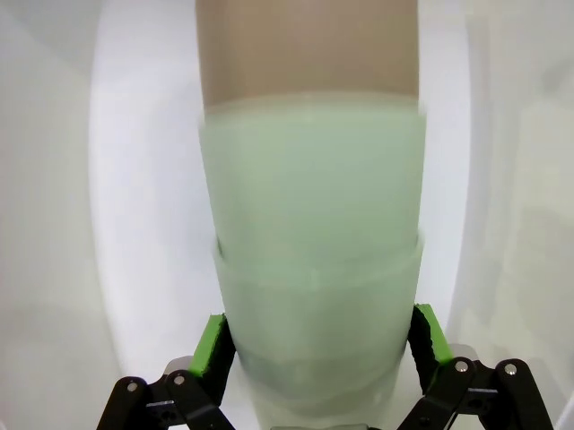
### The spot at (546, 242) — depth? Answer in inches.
8.6

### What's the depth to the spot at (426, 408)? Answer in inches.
2.8

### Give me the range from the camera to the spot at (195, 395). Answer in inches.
3.3

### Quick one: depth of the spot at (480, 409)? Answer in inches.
3.3

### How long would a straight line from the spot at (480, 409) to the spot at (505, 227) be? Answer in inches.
7.3

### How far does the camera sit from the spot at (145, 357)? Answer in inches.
9.3

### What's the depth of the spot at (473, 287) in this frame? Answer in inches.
9.2

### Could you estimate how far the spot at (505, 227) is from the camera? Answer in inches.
8.7

